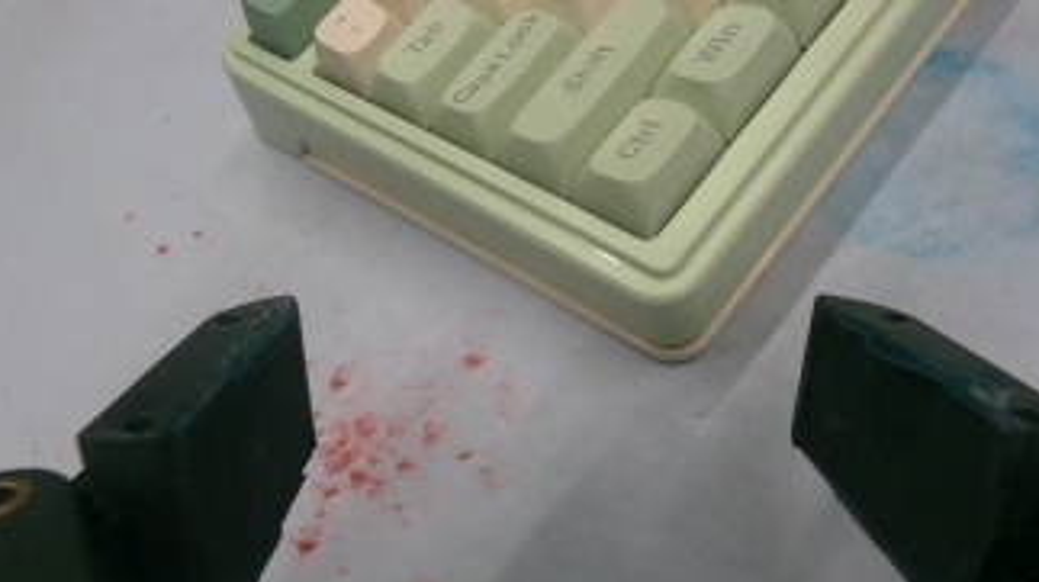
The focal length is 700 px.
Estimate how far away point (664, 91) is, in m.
0.12
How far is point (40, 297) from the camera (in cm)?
20.7
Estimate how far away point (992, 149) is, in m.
0.13
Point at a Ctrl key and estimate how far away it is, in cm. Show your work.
Location: (648, 152)
Edge pixels: (607, 216), (690, 110)
Size in pixels = sqrt((690 - 607)^2 + (216 - 110)^2) = 135 px
Real size ≈ 2.2 cm
Depth = focal length * real size / size in pixels = 700 * 2.2 / 135 = 11.4 cm
